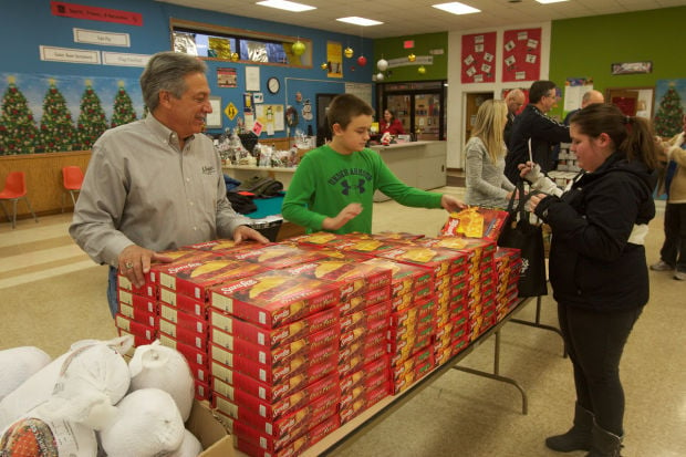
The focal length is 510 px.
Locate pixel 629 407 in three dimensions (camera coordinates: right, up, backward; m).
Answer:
(1.56, -0.98, -2.79)

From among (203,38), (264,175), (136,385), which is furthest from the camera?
(203,38)

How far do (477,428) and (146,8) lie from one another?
30.7 feet

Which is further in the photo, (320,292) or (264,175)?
(264,175)

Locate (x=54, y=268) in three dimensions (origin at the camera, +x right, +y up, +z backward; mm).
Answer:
(-3169, -438, -5629)

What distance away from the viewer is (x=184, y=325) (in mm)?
1292

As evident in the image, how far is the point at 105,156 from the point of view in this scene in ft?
5.69

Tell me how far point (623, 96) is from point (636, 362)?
29.8ft

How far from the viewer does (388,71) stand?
46.5ft

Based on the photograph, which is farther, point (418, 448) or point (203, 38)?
point (203, 38)

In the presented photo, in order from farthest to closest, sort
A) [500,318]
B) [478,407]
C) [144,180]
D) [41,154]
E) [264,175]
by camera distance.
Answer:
[41,154] → [264,175] → [478,407] → [500,318] → [144,180]

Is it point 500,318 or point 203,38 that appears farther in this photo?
point 203,38

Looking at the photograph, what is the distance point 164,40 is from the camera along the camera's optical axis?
31.6 ft

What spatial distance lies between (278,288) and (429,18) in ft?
37.3

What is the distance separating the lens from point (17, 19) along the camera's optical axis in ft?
25.6

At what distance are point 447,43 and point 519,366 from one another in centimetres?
1126

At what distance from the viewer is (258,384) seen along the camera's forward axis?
3.66ft

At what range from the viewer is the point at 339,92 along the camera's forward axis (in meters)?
13.5

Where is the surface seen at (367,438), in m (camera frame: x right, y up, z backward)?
(0.12, -1.05, -2.57)

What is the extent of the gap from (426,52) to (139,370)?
44.2 ft

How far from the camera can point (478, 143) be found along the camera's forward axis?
12.2 ft

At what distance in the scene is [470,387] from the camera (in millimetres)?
3047

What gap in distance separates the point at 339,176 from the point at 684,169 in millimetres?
4005
